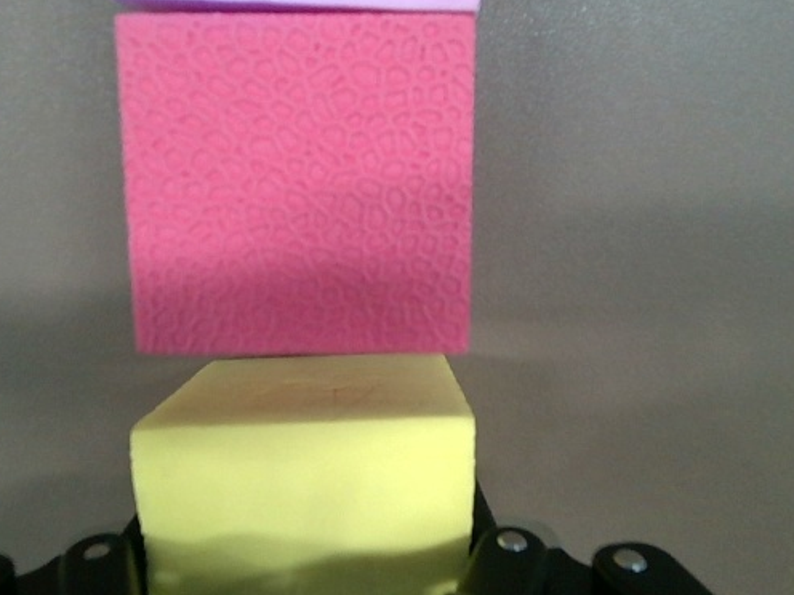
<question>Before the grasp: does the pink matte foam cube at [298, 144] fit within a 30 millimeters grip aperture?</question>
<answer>no</answer>
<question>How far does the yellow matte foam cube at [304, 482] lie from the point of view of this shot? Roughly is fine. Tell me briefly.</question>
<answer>Estimated at 107 millimeters.</answer>
